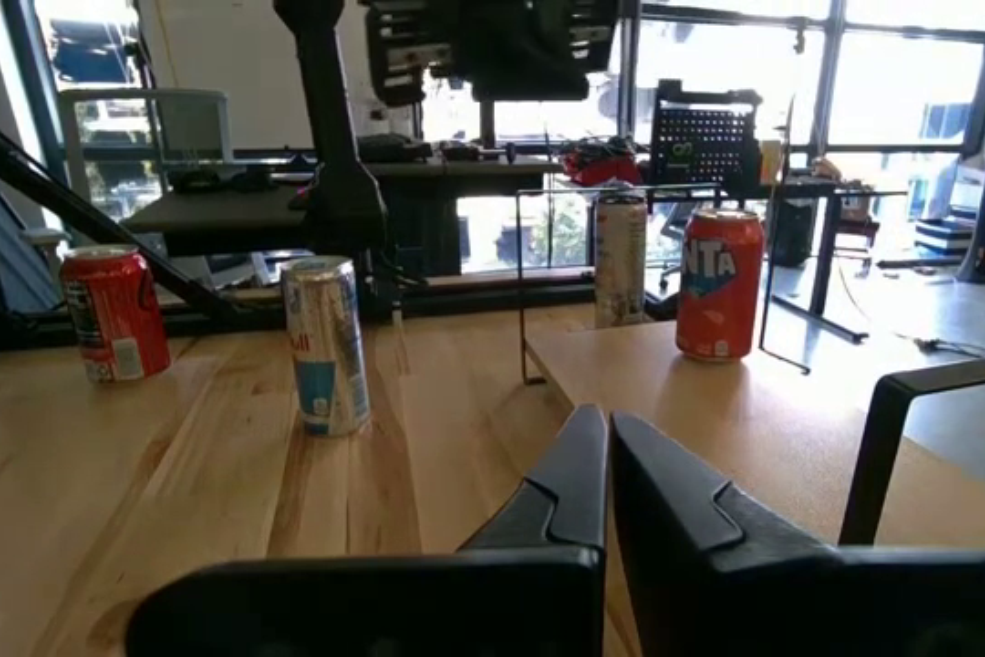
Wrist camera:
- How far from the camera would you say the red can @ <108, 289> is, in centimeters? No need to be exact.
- About 51 centimeters.
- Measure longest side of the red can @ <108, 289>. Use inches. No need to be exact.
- About 5 inches.
